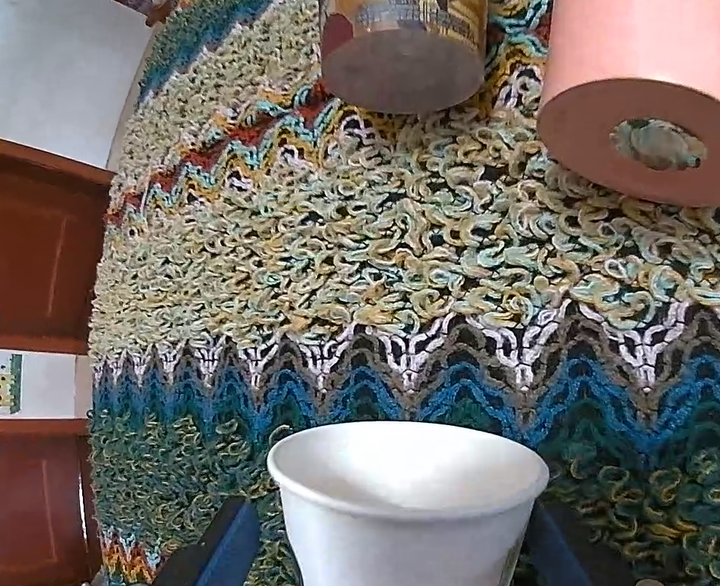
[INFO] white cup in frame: YES.
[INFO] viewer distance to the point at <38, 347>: 162.5 centimeters.
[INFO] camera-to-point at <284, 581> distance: 17.1 centimeters.
